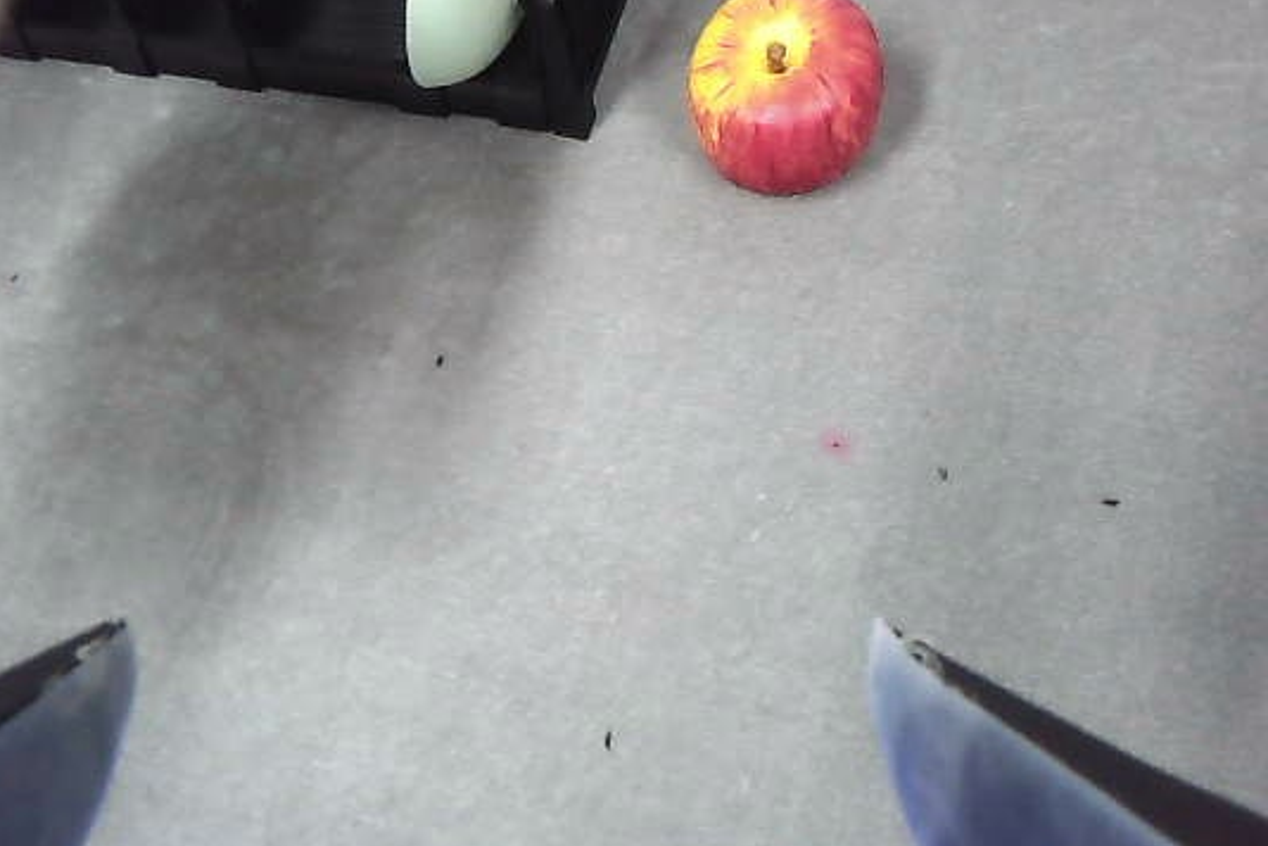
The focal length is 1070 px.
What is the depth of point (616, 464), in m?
0.401
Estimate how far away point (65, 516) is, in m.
0.442
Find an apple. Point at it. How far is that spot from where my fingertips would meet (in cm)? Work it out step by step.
Where the fingertips would meet: at (526, 649), depth ≈ 13.4 cm
Apple: at (784, 72), depth ≈ 37.9 cm
Forward = object depth − fingertip depth = 37.9 − 13.4 = 24.5 cm
Right of the fingertips ≈ 9.1 cm
Down from the fingertips ≈ -15.7 cm
Straight-line distance = √(forward² + right² + down²) = √(24.5² + 9.1² + (-15.7)²) = 30.5 cm
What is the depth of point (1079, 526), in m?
0.357
